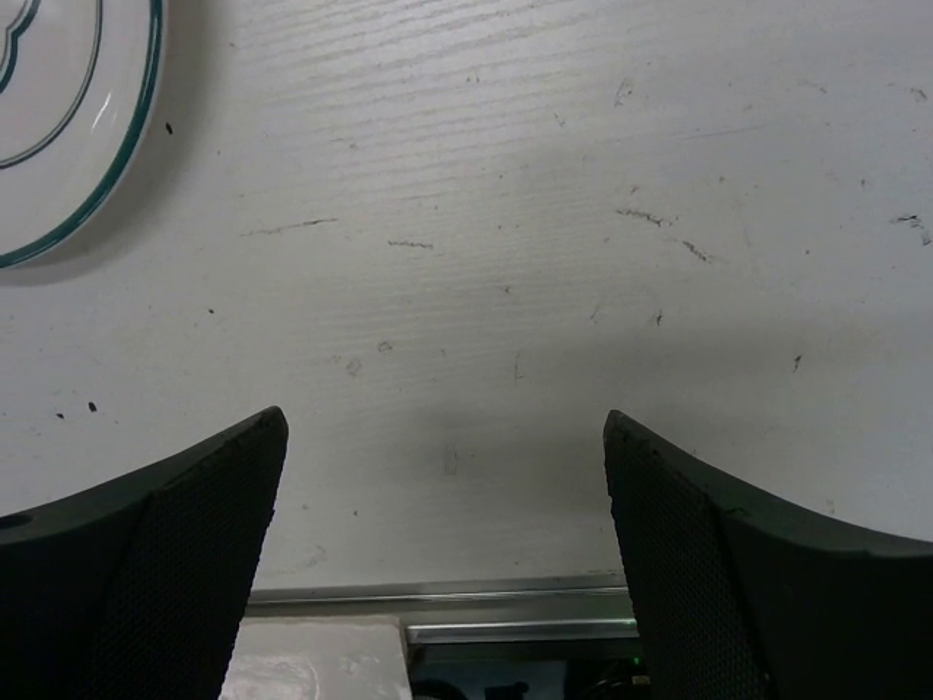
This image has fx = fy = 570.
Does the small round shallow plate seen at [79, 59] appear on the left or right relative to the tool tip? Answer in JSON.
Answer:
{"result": "left"}
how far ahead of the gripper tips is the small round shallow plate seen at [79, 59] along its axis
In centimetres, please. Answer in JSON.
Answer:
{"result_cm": 11.1}
